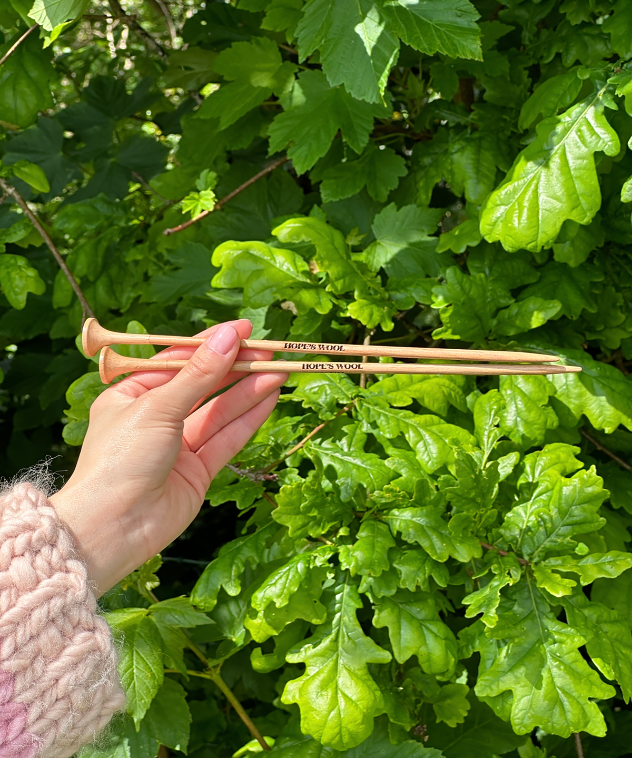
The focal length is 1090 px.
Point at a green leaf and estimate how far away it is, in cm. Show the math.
Position in the image: (337, 675)
Edges: (333, 746), (343, 574)
Size in the image = sqrt((343 - 333)^2 + (746 - 574)^2) = 172 px
True size ≈ 9.6 cm
Distance = focal length * true size / size in the image = 1090 * 9.6 / 172 = 60.8 cm
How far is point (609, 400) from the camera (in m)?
0.642
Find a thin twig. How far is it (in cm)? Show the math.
Position in the image: (227, 197)
Edges: (165, 235), (286, 158)
Size in the image = sqrt((286 - 165)^2 + (235 - 158)^2) = 143 px
True size ≈ 10.6 cm
Distance = focal length * true size / size in the image = 1090 * 10.6 / 143 = 80.8 cm
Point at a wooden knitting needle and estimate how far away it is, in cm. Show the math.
Position in the image: (155, 364)
Edges: (98, 364), (580, 368)
Size in the image = sqrt((580 - 98)^2 + (368 - 364)^2) = 482 px
True size ≈ 26.5 cm
Distance = focal length * true size / size in the image = 1090 * 26.5 / 482 = 59.9 cm
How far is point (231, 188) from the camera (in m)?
0.846
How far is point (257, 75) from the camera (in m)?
0.746
